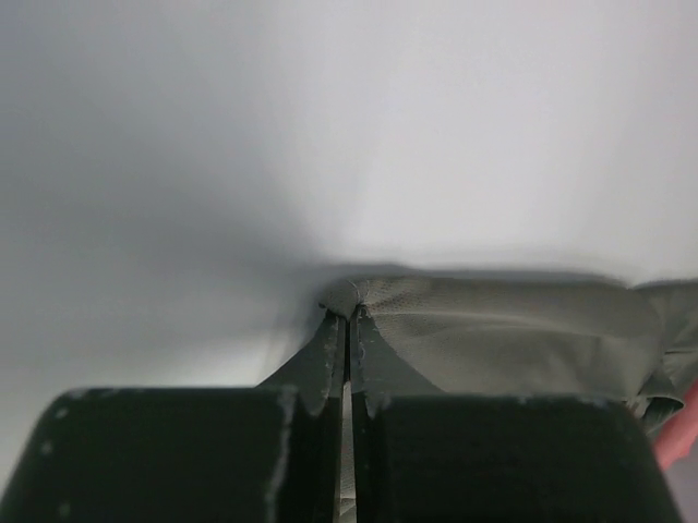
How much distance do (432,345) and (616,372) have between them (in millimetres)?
204

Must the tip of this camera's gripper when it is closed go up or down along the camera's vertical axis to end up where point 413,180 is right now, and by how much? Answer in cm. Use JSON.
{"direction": "up", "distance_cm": 4.5}

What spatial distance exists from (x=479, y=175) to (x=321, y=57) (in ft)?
0.247

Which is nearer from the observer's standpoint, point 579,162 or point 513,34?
point 513,34

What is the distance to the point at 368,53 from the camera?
0.109 m

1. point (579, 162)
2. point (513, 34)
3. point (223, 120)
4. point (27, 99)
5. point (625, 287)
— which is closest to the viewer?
point (27, 99)

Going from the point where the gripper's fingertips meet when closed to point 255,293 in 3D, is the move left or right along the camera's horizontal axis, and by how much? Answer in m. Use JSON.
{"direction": "left", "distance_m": 0.027}

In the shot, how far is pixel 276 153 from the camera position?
11.0 centimetres

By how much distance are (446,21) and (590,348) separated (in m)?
0.239

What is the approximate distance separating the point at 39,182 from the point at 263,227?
0.051 m

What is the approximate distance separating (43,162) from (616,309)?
303mm

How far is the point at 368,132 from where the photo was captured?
120 millimetres

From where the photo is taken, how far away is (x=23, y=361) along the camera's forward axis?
10.2 cm

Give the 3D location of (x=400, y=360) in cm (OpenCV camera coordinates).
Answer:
(1.1, 2.2, 9.5)

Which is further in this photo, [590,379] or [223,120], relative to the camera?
[590,379]

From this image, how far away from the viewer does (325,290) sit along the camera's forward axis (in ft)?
0.464

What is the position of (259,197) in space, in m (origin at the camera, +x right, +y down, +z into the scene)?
(-0.025, -0.018, 0.113)

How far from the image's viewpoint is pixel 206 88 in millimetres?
94

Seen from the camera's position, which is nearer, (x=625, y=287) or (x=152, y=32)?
(x=152, y=32)

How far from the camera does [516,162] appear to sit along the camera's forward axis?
15.9 centimetres

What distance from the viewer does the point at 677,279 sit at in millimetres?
322

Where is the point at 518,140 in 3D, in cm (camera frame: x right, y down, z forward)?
(6.1, -4.5, 15.4)

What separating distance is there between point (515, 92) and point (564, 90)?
2.6cm

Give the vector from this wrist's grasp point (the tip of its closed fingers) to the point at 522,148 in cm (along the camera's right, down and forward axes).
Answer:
(6.5, -6.0, 0.8)

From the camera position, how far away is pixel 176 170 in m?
0.099

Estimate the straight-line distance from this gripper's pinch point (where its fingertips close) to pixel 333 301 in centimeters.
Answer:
1.0

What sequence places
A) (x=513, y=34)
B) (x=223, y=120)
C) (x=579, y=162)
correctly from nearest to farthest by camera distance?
(x=223, y=120)
(x=513, y=34)
(x=579, y=162)
